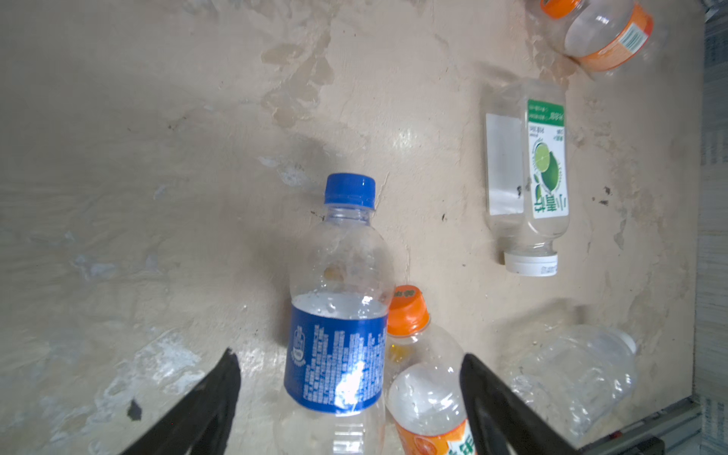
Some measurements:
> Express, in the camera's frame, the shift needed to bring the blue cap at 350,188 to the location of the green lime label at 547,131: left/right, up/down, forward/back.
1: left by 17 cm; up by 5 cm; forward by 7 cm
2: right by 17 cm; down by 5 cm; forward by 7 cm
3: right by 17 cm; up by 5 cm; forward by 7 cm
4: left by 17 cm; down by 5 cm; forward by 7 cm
3
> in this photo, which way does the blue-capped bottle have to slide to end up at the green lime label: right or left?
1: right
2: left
1
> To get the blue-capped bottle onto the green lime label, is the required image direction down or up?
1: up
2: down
1
